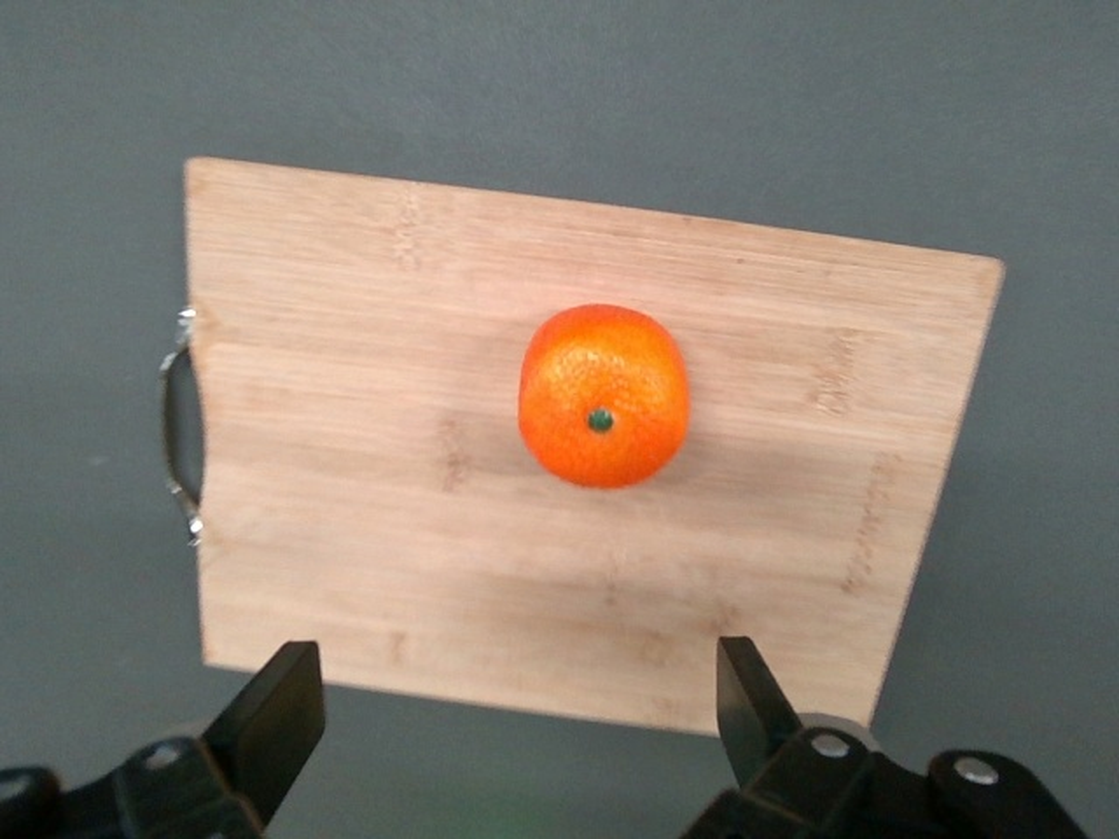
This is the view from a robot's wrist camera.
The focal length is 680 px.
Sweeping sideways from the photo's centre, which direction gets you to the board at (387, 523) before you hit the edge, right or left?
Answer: Left.
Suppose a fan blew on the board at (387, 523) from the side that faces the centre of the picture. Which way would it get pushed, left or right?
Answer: Left.
